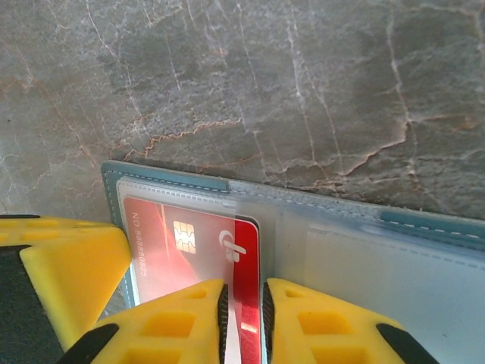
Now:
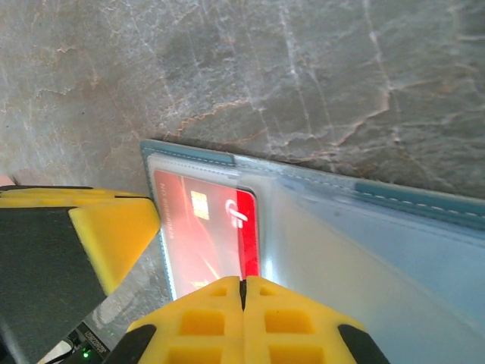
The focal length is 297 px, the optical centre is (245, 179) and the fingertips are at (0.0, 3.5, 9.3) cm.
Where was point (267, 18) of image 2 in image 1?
[270, 33]
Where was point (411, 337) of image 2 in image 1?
out of view
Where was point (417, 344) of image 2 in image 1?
out of view
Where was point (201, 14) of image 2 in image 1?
[185, 18]
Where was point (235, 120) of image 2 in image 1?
[222, 141]
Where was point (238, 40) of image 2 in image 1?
[232, 53]
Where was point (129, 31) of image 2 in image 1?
[84, 28]
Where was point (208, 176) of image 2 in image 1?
[197, 204]
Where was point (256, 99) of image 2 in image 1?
[250, 120]
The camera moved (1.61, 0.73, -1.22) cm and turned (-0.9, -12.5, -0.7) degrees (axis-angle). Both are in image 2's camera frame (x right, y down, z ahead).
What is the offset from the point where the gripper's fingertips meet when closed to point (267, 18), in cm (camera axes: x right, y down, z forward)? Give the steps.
Match in image 1: (270, 33)
Lens distortion: small
With the camera's turn undone = (270, 33) rotated by (0.9, 12.5, 0.7) degrees = (340, 21)
Disparity in x = 340 − 267 = 73 px
Pixels from centre = 340 − 245 = 95 px
Depth = (focal length × move right − pixels from centre × move ahead) / disparity = (297 × 1.61 − 95 × (-1.22)) / 73 = (478.17 − (-115.9)) / 73 = 594.07 / 73 = 8.1 cm
Right of the camera = (x − centre x) × depth / focal length = (267 − 245) × 8.1 / 297 = 0.6 cm
Down from the camera = (y − centre y) × depth / focal length = (18 − 179) × 8.1 / 297 = -4.4 cm
From the fingertips = (right, down, depth) − fingertips = (0.6, -4.4, 8.1) − (0.0, 3.5, 9.3) = (0.6, -7.9, -1.2) cm
Is that point where the fingertips would close? no
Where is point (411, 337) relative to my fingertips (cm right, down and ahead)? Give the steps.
Match in image 1: out of view, so can't triangulate
Depth ≈ 7.5 cm
Right of the camera = (x − centre x) × depth / focal length = (411 − 245) × 7.5 / 297 = 4.2 cm
Down from the camera = (y − centre y) × depth / focal length = (337 − 179) × 7.5 / 297 = 4.0 cm
From the fingertips = (right, down, depth) − fingertips = (4.2, 4.0, 7.5) − (0.0, 3.5, 9.3) = (4.2, 0.5, -1.8) cm
Is that point where the fingertips would close? maybe
